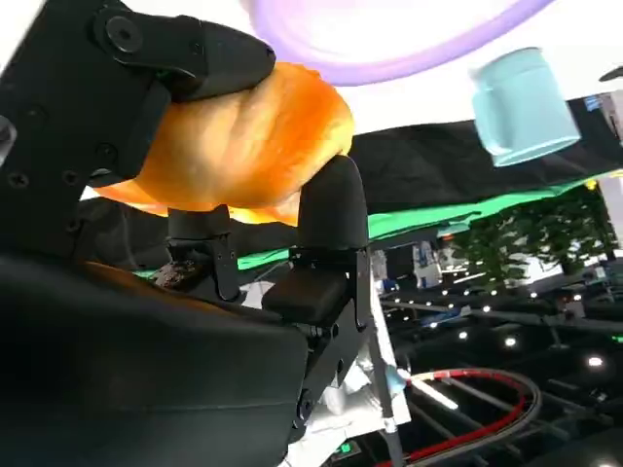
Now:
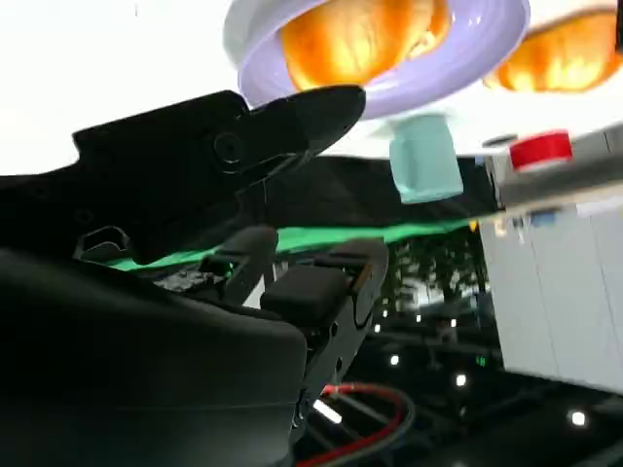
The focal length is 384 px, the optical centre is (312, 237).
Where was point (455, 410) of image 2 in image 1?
[590, 395]
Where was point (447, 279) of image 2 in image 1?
[564, 249]
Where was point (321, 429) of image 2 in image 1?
[436, 416]
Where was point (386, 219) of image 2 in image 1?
[482, 191]
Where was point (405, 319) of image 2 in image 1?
[517, 297]
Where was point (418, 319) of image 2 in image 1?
[533, 296]
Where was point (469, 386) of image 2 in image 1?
[606, 369]
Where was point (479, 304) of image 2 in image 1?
[608, 273]
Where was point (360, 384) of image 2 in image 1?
[473, 369]
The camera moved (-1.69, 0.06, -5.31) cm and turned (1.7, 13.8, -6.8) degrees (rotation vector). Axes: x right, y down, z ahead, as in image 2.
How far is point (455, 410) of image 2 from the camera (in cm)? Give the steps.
Same point in image 1: (590, 395)
Lens distortion: small
With the camera's turn undone = (590, 395) rotated by (-1.7, -13.8, 6.8) degrees = (453, 412)
Shift in x = 453 - 455 = -2 px, too small to triangulate
Depth ≈ 394.3 cm
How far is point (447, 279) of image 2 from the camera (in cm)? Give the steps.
Same point in image 1: (564, 249)
Lens distortion: small
With the camera's turn undone = (564, 249) rotated by (-1.7, -13.8, 6.8) degrees = (445, 280)
Shift in x = 445 - 447 = -2 px, too small to triangulate
Depth ≈ 463.5 cm
